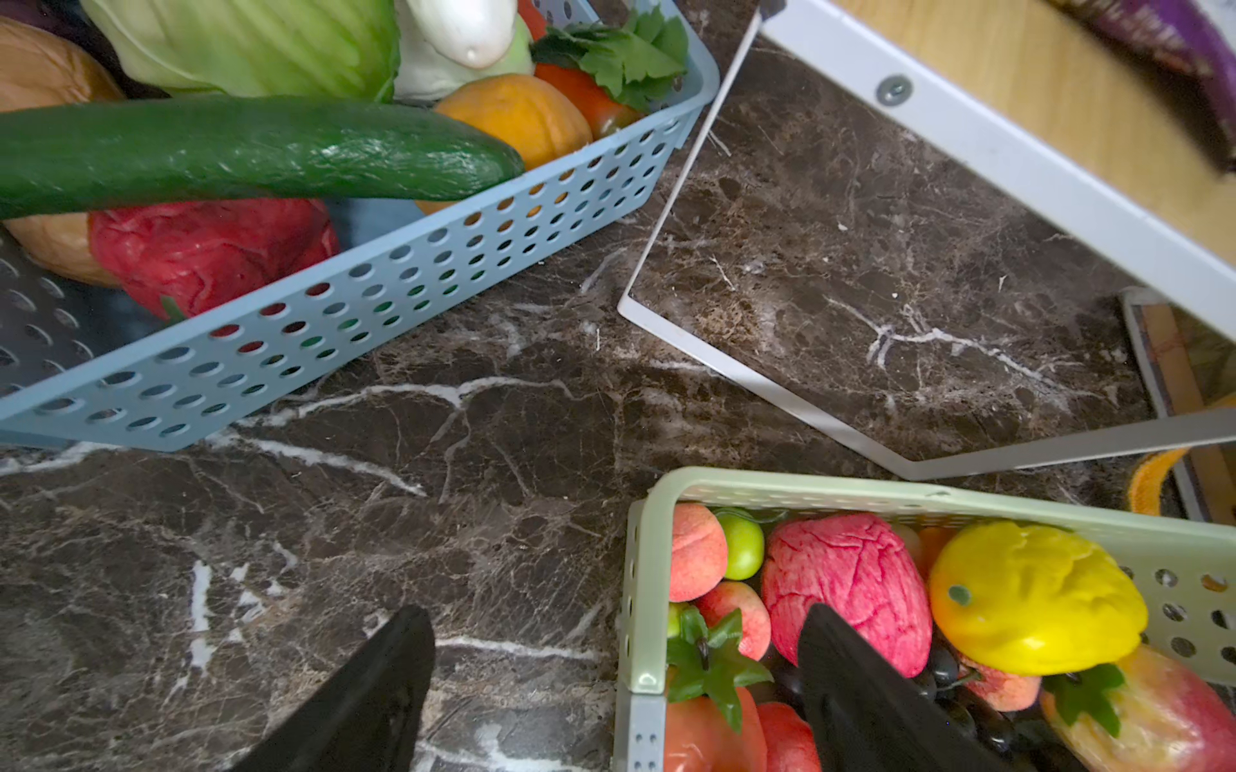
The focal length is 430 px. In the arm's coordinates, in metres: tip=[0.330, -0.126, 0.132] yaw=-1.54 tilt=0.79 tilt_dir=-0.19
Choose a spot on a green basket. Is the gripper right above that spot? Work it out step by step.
Green basket: at (642, 567)
Spot straight below the gripper: (553, 580)
Offset right in the image ≈ 0.019 m
Offset up in the image ≈ 0.009 m
Image right, in the arm's axes = (cos(yaw), sin(yaw)) = (cos(-1.54), sin(-1.54)) = (0.031, -1.000)
Image up, in the arm's axes = (-sin(yaw), cos(yaw)) = (1.000, 0.031)
Move = offset right × image right + offset up × image up = 0.019 × (0.031, -1.000) + 0.009 × (1.000, 0.031) = (0.010, -0.019) m
Target = tip + move = (0.330, -0.126) + (0.010, -0.019) = (0.340, -0.145) m
Distance to move = √(0.010² + (-0.019)²) = 0.021 m
Lined up (within 0.02 m)? 0.021 ≥ 0.02, so no
